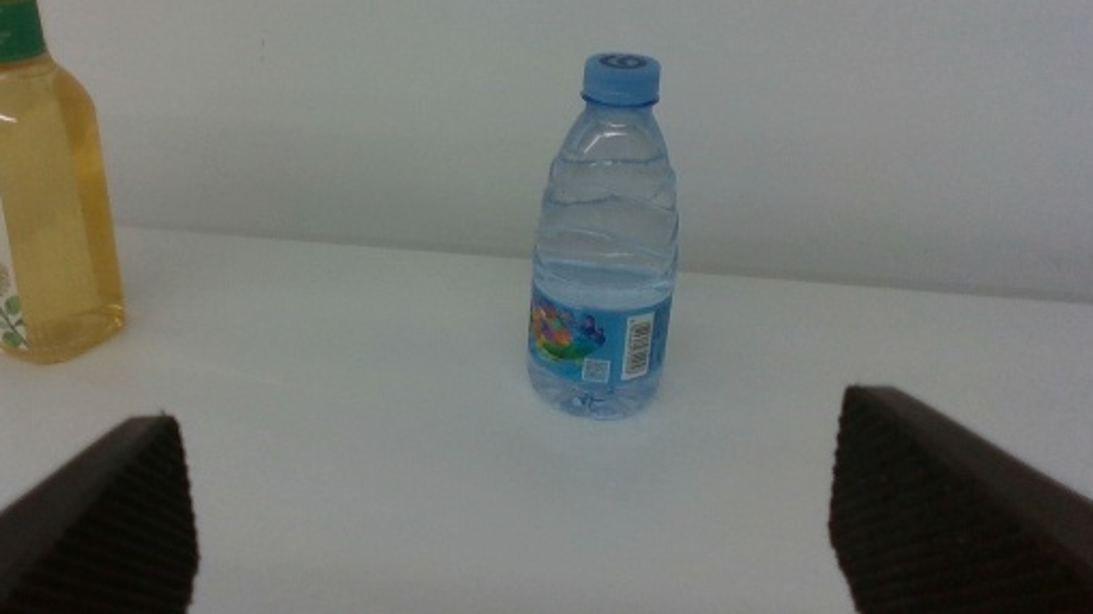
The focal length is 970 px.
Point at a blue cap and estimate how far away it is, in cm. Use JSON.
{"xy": [621, 80], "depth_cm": 42.5}
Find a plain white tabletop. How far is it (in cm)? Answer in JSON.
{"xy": [329, 430], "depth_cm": 45.0}
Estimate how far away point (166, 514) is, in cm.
11.2
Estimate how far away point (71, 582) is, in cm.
9.0
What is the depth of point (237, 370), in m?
0.49
